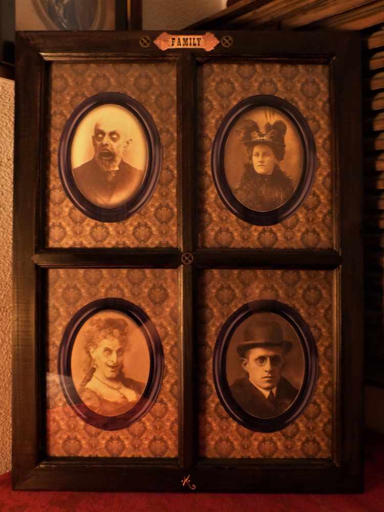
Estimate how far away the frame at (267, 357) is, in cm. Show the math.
Endpoints: (265, 300), (265, 432)
True size ≈ 20.6 cm
Size in the image = 432 - 300 = 132 px
Focal length ≈ 370 px
Distance from the camera = focal length × true size / size in the image = 370 × 20.6 / 132 = 57.7 cm
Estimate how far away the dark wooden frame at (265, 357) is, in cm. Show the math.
Endpoints: (265, 299), (265, 432)
True size ≈ 20.7 cm
Size in the image = 432 - 299 = 133 px
Distance from the camera = focal length × true size / size in the image = 370 × 20.7 / 133 = 57.6 cm
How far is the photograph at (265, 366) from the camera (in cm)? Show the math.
Endpoints: (265, 300), (265, 433)
True size ≈ 20.7 cm
Size in the image = 433 - 300 = 133 px
Distance from the camera = focal length × true size / size in the image = 370 × 20.7 / 133 = 57.6 cm
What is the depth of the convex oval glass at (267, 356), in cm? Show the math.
Endpoints: (265, 300), (265, 432)
True size ≈ 20.6 cm
Size in the image = 432 - 300 = 132 px
Distance from the camera = focal length × true size / size in the image = 370 × 20.6 / 132 = 57.7 cm
